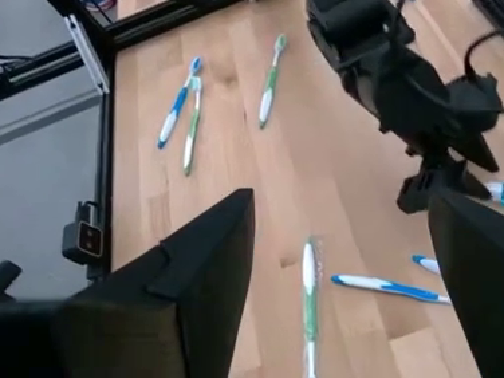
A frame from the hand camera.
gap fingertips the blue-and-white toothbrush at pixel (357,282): 41.3 cm
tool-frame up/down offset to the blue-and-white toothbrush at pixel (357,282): down by 27.5 cm
